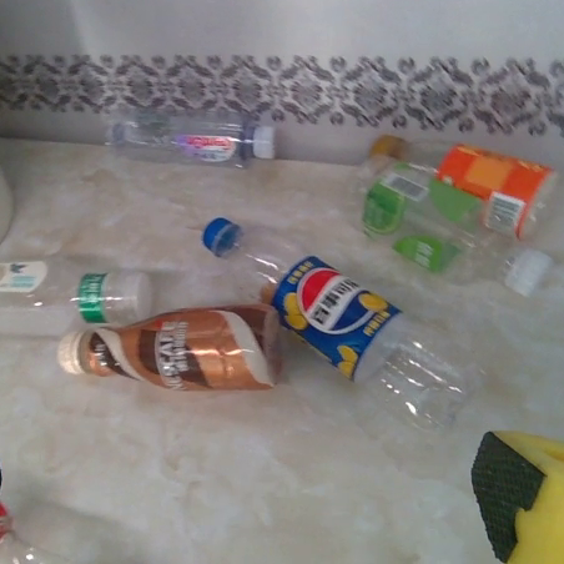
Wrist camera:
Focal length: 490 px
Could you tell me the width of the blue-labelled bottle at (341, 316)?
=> 53 mm.
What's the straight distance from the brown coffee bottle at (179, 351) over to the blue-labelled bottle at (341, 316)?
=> 108 mm.
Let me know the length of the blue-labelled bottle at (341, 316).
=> 226 mm.
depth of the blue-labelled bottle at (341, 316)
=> 317 mm.
